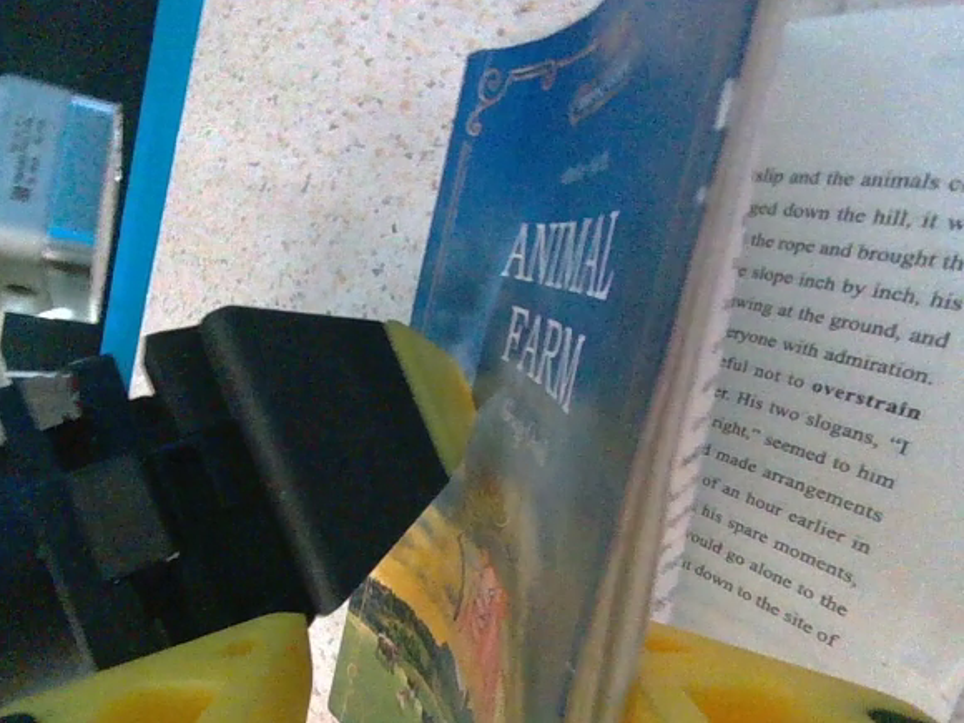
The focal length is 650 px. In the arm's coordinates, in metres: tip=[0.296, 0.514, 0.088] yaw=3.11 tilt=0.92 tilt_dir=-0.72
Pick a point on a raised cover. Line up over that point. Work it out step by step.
Raised cover: at (457, 715)
Where the gripper would land: (678, 573)
Error right in the image: about -0.037 m
Error up in the image: about -0.032 m
Image right, in the arm's axes = (cos(yaw), sin(yaw)) = (cos(3.11), sin(3.11)) = (-1.000, 0.032)
Image up, in the arm's axes = (-sin(yaw), cos(yaw)) = (-0.032, -1.000)
Move = error right * image right + error up * image up = -0.037 * (-1.000, 0.032) + (-0.032) * (-0.032, -1.000) = (0.038, 0.031) m
Goal = tip + move = (0.296, 0.514) + (0.038, 0.031) = (0.334, 0.545) m
Length of the move = sqrt(0.038^2 + 0.031^2) = 0.049 m
Lined up before the move (within 0.02 m)? 0.049 >= 0.02, so no
